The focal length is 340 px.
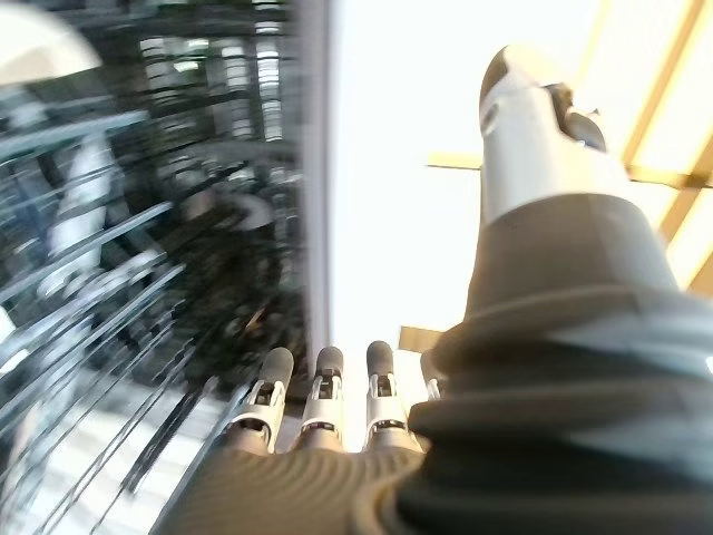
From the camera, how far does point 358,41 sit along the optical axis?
0.192 metres

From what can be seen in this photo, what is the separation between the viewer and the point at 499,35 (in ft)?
2.042

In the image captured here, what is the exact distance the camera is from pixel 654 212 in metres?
0.704

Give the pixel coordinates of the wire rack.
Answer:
(100, 279)

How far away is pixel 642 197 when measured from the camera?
0.697 meters

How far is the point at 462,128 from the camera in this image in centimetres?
71.6
